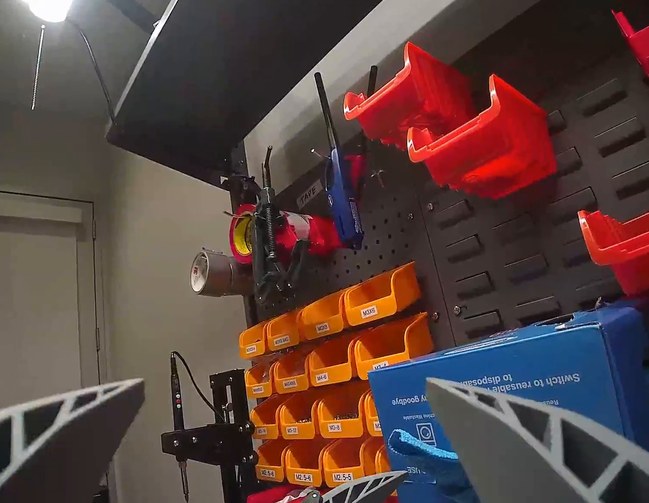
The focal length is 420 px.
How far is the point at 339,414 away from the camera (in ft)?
2.12

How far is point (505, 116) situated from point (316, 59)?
515 millimetres

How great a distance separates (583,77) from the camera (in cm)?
46.5

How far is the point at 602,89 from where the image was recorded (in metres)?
0.45

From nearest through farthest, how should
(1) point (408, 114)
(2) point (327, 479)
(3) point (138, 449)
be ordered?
(1) point (408, 114), (2) point (327, 479), (3) point (138, 449)

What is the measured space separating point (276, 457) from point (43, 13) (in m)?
0.96

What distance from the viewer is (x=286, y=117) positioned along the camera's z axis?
1088 mm

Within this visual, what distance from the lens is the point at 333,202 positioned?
0.59 meters

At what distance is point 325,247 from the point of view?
28.42 inches

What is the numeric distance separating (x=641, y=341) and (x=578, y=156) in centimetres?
26.4

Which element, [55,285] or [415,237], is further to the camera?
[55,285]

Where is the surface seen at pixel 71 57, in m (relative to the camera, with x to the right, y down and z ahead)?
(-1.280, -1.011, 1.943)

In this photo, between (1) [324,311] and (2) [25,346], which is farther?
(2) [25,346]

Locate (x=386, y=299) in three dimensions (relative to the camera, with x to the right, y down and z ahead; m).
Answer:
(0.083, 0.063, 0.555)

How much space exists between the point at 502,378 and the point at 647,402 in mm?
95

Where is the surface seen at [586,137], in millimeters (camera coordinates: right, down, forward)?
(296, -129, 461)

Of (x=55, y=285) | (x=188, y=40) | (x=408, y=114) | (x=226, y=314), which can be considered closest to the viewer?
(x=408, y=114)

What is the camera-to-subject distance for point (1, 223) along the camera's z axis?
77.17 inches

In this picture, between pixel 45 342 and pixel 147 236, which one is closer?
pixel 147 236

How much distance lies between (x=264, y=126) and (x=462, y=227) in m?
0.75

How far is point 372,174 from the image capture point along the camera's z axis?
698 mm

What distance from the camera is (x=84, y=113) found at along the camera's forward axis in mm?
2365

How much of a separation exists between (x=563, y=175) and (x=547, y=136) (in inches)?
1.89
